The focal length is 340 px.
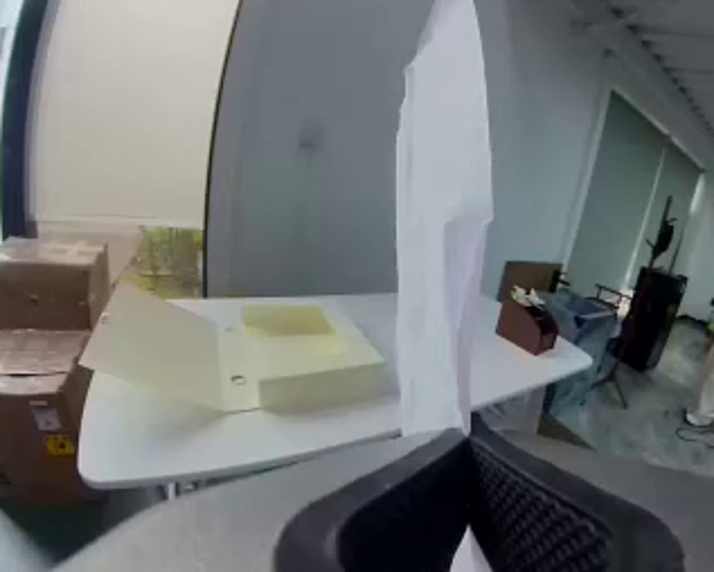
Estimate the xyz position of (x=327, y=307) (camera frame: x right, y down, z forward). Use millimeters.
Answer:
(-72, 52, 851)

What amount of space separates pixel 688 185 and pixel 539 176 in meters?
3.301

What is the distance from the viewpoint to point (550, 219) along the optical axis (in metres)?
2.002

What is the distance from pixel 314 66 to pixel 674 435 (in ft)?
10.343

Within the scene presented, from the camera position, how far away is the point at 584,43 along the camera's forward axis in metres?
1.566

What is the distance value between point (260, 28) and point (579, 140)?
2.021 meters

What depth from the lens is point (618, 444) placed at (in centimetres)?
166.7

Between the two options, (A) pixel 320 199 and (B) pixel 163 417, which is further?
(A) pixel 320 199

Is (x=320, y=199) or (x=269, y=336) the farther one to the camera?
(x=320, y=199)

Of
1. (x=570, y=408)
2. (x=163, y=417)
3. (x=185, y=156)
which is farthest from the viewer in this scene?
(x=570, y=408)

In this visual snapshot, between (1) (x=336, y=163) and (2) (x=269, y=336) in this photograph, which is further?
(1) (x=336, y=163)

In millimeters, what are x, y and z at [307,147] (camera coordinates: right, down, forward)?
(-225, -572, 1397)

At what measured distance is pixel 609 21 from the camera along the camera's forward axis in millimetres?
1412

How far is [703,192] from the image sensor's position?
306.9 cm

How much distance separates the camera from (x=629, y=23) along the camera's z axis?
1.450 m

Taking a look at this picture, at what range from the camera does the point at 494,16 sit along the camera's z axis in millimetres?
1364

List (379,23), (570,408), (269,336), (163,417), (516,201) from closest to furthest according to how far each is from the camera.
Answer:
(163,417) → (269,336) → (379,23) → (516,201) → (570,408)

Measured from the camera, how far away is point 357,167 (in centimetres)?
149.4

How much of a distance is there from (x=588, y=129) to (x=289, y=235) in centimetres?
208.3

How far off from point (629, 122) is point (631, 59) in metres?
0.722

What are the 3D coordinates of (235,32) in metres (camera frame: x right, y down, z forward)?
(-0.519, -0.937, 1.137)

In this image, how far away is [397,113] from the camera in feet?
4.748

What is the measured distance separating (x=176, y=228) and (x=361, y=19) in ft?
4.076
